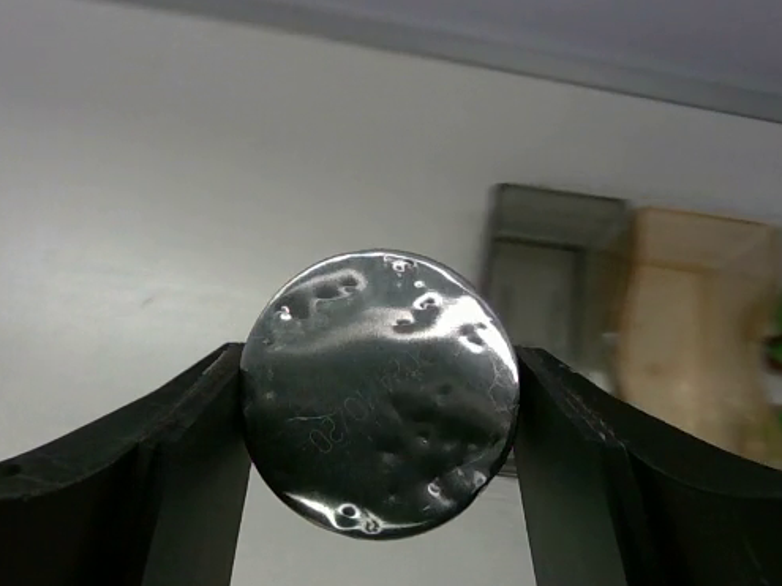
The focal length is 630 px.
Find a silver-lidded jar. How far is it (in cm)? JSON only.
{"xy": [379, 394], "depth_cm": 12.0}
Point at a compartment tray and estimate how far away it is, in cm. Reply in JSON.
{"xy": [688, 323], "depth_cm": 39.5}
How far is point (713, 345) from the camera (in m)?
0.390
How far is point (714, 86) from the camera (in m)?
0.460
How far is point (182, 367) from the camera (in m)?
0.382
